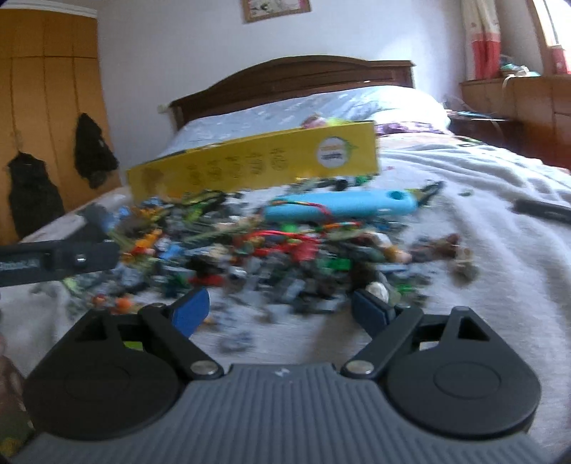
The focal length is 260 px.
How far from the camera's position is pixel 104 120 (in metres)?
2.255

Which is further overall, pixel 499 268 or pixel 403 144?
pixel 403 144

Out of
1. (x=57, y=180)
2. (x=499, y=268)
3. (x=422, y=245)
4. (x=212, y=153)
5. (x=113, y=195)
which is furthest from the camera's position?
(x=57, y=180)

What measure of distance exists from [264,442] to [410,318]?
6.5 centimetres

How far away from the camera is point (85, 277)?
24.4 centimetres

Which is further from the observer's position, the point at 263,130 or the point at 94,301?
the point at 263,130

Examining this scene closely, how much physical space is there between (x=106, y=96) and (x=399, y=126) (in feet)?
9.397

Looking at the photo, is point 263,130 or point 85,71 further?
point 85,71

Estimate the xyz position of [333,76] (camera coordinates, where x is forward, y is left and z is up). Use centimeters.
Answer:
(187.4, -40.5, 120.3)

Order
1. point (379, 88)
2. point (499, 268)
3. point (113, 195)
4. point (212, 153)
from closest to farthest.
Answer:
point (499, 268) → point (212, 153) → point (113, 195) → point (379, 88)

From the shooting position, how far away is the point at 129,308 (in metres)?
0.181

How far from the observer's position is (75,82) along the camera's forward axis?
1.747 m

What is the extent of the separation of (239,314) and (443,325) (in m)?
0.125

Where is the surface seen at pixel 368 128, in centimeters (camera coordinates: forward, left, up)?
(41.4, -14.5, 16.6)

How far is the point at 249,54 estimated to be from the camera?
1.912m

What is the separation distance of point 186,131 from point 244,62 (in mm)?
807

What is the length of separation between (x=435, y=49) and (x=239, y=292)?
8.255 feet

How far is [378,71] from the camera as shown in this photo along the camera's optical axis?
179.2 cm

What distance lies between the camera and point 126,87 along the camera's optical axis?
2130 millimetres

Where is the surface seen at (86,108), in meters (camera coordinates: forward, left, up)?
(1.961, 2.004, 1.203)

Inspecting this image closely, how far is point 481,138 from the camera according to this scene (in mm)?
1113

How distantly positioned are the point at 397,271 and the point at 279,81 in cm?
215.8

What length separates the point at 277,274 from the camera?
7.36 inches
